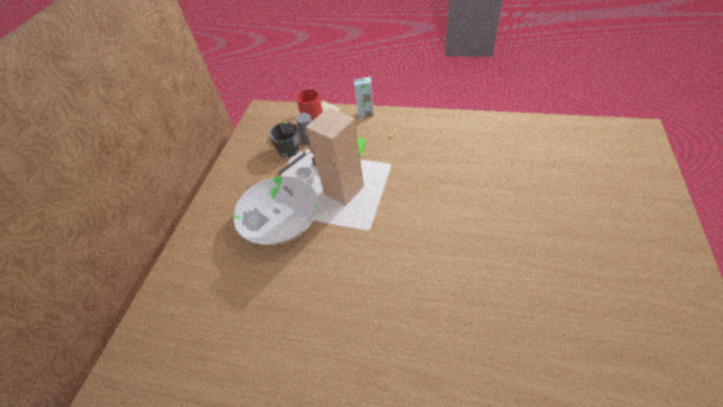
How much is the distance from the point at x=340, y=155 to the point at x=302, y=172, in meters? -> 0.248
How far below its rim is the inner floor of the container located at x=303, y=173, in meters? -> 0.029
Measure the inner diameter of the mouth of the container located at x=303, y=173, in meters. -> 0.052
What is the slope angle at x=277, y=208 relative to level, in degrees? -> 1
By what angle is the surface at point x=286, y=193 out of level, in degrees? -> 45
